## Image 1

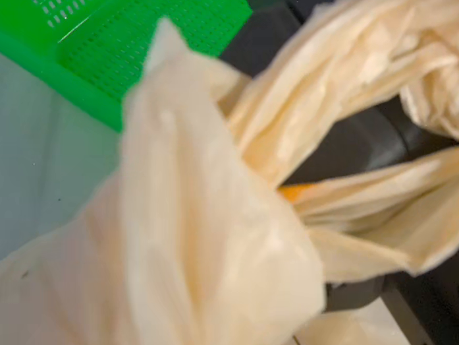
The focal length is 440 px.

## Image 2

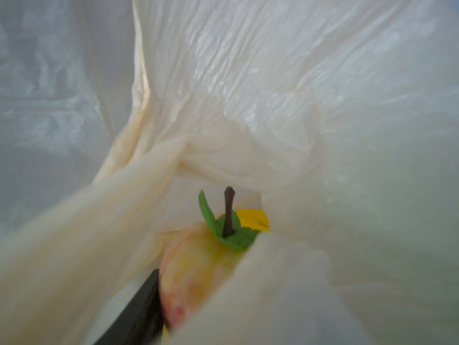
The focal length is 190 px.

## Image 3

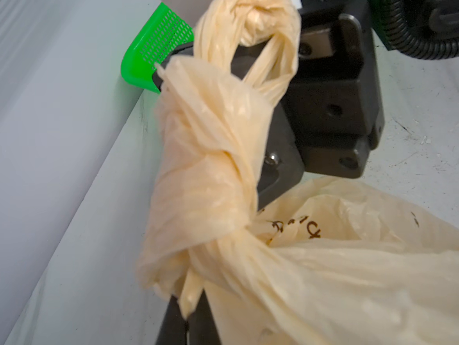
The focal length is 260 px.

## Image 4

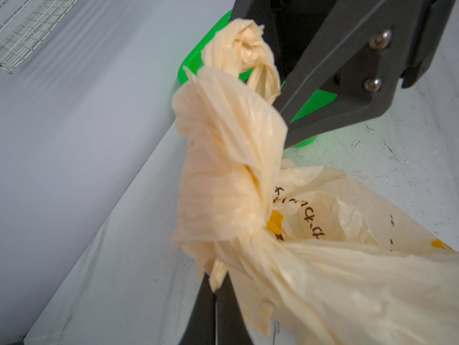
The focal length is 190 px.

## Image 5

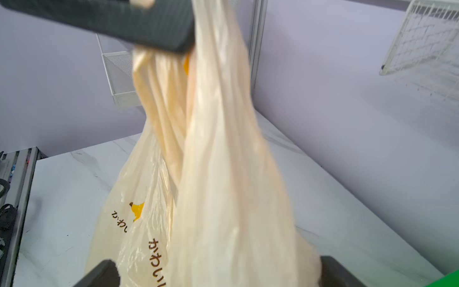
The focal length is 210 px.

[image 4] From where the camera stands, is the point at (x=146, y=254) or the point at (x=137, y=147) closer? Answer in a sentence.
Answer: Of the point at (x=146, y=254) and the point at (x=137, y=147), the one in front from the camera's view is the point at (x=146, y=254).
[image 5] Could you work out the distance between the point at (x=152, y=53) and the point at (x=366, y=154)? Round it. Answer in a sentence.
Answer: As the crow flies, the point at (x=152, y=53) to the point at (x=366, y=154) is 56 centimeters.
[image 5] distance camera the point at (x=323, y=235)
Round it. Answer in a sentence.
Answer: Looking through the camera, the point at (x=323, y=235) is about 46 centimeters away.
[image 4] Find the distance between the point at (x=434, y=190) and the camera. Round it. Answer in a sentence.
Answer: Seen from the camera, the point at (x=434, y=190) lies at a depth of 29 centimeters.
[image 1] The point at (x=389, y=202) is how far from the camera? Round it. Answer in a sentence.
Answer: The estimated depth of the point at (x=389, y=202) from the camera is 7 centimeters.
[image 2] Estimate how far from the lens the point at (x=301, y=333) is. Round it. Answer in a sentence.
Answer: The camera sees the point at (x=301, y=333) at a depth of 7 centimeters.
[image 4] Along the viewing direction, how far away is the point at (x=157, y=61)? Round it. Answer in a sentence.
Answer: The estimated depth of the point at (x=157, y=61) from the camera is 47 centimeters.
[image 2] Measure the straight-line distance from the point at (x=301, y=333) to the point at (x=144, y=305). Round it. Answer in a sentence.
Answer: Measured in 3D, the distance from the point at (x=301, y=333) to the point at (x=144, y=305) is 6 centimeters.
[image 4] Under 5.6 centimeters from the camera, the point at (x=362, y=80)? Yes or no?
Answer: No.
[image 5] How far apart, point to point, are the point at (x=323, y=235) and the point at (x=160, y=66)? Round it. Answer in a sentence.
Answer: Measured in 3D, the distance from the point at (x=323, y=235) to the point at (x=160, y=66) is 49 centimeters.
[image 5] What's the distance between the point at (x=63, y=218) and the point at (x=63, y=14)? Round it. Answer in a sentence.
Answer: Measured point to point, the point at (x=63, y=218) and the point at (x=63, y=14) are 51 centimeters apart.
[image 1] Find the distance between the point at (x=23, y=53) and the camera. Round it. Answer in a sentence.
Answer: The point at (x=23, y=53) has a depth from the camera of 35 centimeters.
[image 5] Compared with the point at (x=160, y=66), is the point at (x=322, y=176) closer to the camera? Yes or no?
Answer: No.
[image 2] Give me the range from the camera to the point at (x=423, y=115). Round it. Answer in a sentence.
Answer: Looking through the camera, the point at (x=423, y=115) is about 8 centimeters away.
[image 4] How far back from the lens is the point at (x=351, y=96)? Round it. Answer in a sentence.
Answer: In camera coordinates, the point at (x=351, y=96) has a depth of 11 centimeters.
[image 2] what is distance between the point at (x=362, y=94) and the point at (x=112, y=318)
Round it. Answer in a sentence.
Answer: The segment joining the point at (x=362, y=94) and the point at (x=112, y=318) has a length of 24 centimeters.
